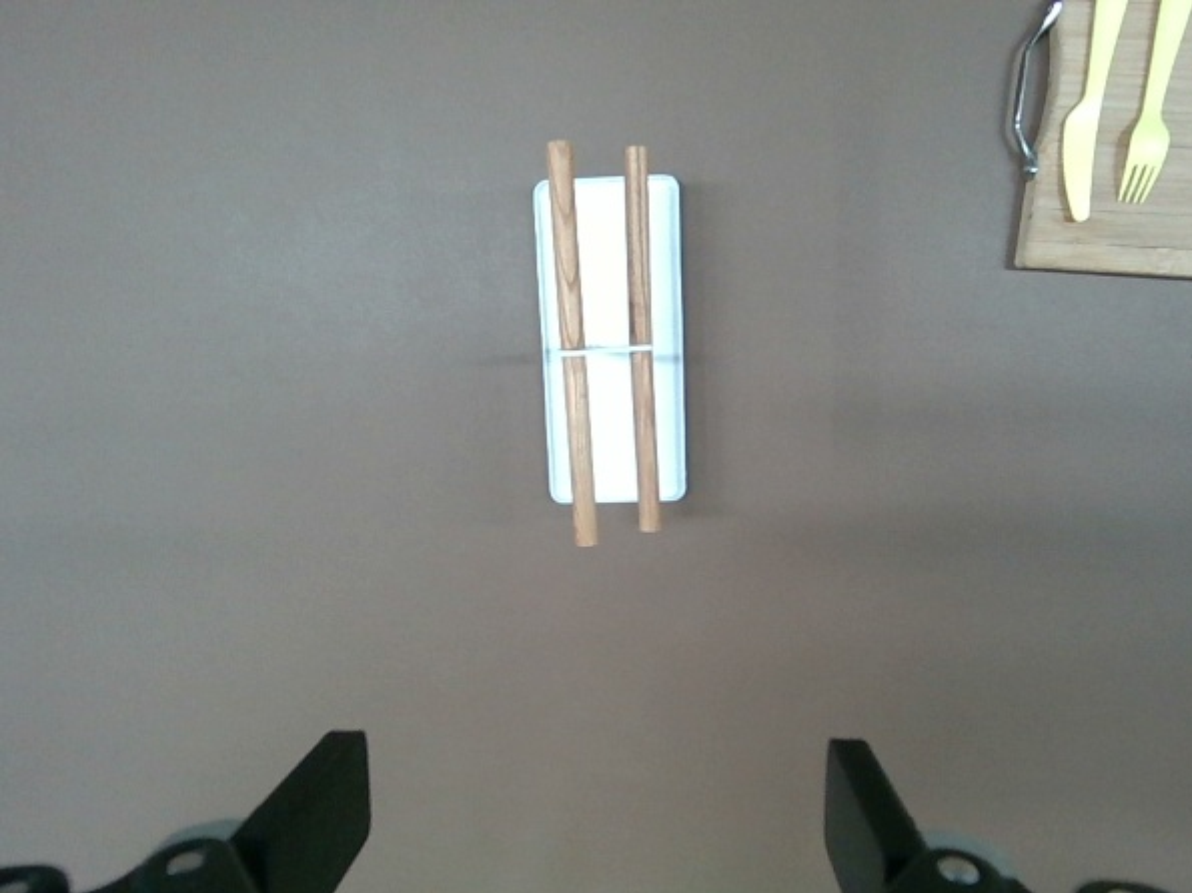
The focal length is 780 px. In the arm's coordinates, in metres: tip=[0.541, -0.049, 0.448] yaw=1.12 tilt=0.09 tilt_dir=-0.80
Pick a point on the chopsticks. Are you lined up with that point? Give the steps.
Chopsticks: at (642, 301)
Going straight down, the gripper lands at: (647, 493)
Error right in the image ≈ -0.002 m
Error up in the image ≈ 0.123 m
Image right, in the arm's axes = (cos(yaw), sin(yaw)) = (cos(1.12), sin(1.12)) = (0.436, 0.900)
Image up, in the arm's axes = (-sin(yaw), cos(yaw)) = (-0.900, 0.436)
Move = error right × image right + error up × image up = -0.002 × (0.436, 0.900) + 0.123 × (-0.900, 0.436) = (-0.112, 0.052) m
Goal = tip + move = (0.541, -0.049) + (-0.112, 0.052) = (0.429, 0.003) m
Distance to move = √((-0.112)² + 0.052²) = 0.123 m
Lined up (within 0.02 m)? 0.123 ≥ 0.02, so no
